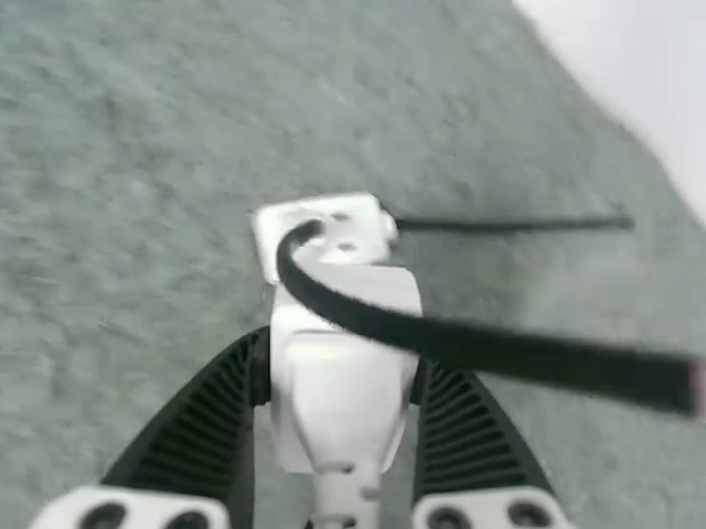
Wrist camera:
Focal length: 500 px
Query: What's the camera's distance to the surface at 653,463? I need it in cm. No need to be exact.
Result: 29
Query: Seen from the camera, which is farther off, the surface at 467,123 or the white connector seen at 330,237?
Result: surface at 467,123
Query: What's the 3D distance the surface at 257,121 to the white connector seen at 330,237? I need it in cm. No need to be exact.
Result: 6
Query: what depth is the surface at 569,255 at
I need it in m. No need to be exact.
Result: 0.27
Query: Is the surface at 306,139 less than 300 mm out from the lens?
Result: yes
